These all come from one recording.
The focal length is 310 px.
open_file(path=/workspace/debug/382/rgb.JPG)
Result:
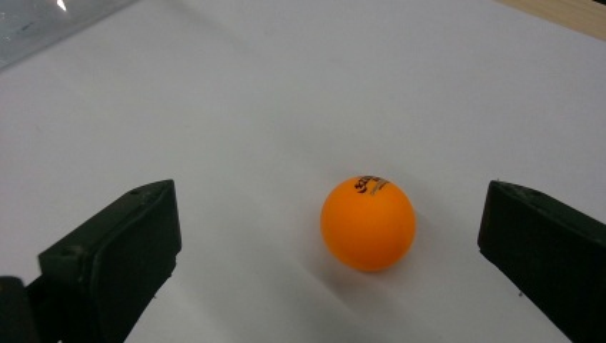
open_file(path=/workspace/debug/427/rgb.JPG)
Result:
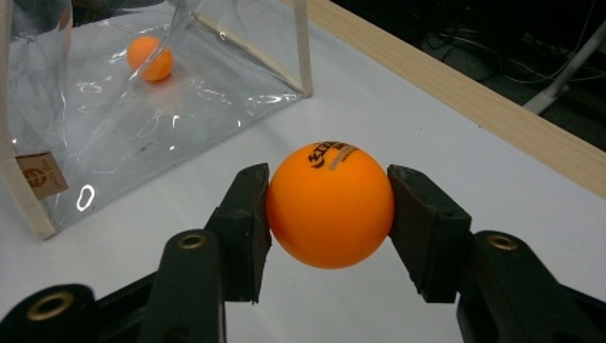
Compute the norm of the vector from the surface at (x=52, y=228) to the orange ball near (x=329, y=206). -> 22.2 cm
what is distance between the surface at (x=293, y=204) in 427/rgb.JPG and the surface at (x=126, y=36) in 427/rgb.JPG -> 39.1 cm
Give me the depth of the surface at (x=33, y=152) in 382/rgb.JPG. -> 18.0 cm
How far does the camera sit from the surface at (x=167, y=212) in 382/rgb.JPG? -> 7.6 cm
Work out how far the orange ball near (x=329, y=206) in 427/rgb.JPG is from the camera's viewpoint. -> 7.6 cm
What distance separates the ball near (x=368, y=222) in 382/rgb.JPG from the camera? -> 11.8 cm
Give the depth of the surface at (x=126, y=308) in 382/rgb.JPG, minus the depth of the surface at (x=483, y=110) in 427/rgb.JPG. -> -28.7 cm
